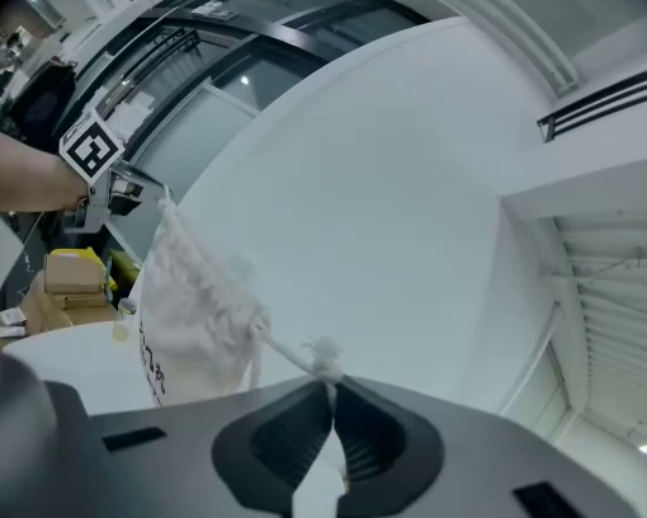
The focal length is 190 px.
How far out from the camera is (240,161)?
72.9 centimetres

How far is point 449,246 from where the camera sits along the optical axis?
0.79 m

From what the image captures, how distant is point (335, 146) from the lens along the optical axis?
2.500 feet

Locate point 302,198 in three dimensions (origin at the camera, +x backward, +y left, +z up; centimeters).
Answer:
(-74.7, 8.3, 23.8)

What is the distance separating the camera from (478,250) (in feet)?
2.63

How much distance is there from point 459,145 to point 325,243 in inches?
35.52

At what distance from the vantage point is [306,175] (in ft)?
2.46

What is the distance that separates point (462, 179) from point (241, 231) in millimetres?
1060

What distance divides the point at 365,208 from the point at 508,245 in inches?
34.94

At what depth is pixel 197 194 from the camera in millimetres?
708

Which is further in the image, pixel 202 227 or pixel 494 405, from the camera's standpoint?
pixel 494 405

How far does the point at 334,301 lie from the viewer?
0.74 meters

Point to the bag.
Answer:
[189, 324]

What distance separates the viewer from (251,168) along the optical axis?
0.73 m

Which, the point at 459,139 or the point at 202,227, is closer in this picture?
the point at 202,227

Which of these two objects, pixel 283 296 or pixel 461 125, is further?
pixel 461 125

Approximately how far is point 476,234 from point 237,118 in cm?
155.1

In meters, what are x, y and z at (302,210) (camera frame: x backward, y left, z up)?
(-0.745, 0.083, 0.192)
